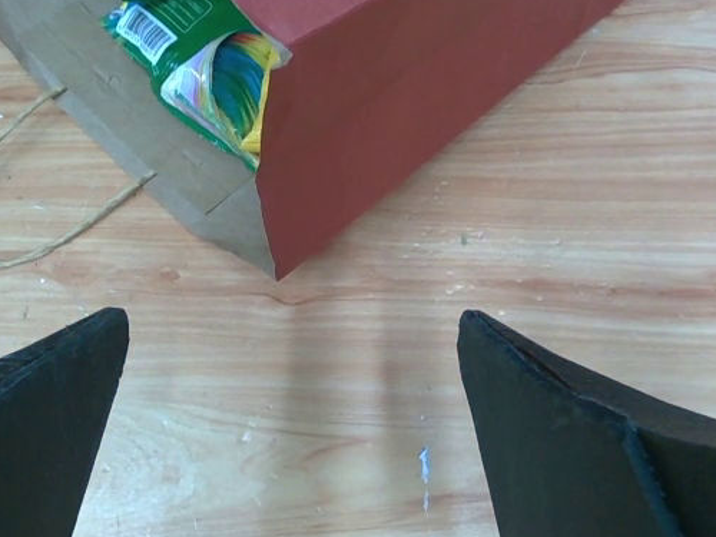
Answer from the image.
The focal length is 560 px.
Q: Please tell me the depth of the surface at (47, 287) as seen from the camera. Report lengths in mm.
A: roughly 259 millimetres
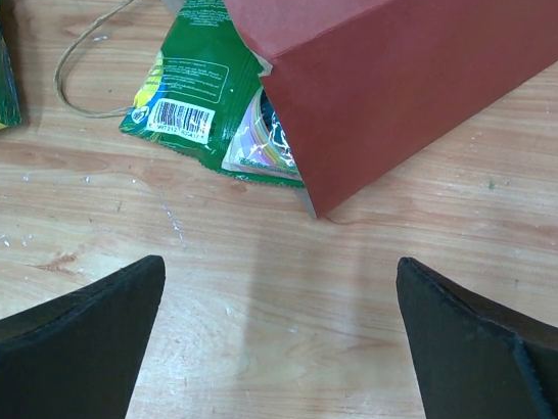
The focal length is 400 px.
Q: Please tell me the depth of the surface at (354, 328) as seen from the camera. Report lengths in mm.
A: roughly 206 millimetres
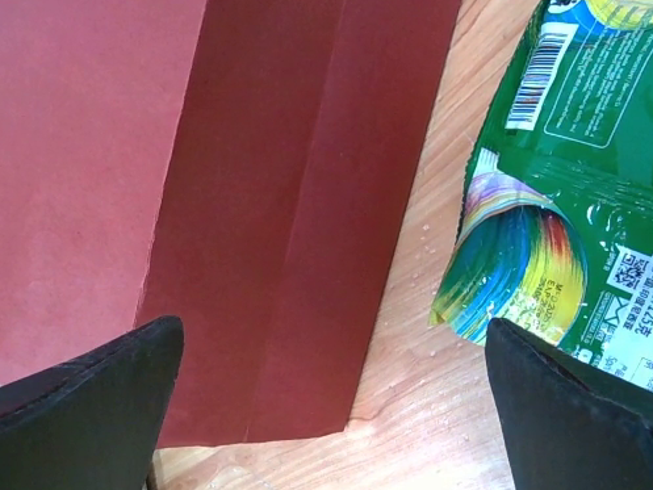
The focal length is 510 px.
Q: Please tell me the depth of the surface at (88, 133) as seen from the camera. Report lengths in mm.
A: roughly 183 millimetres
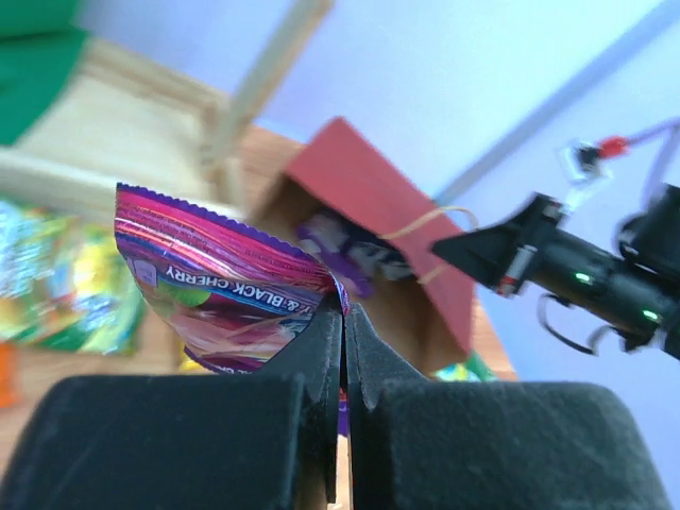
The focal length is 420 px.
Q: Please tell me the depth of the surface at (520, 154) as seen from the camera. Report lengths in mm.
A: roughly 897 millimetres
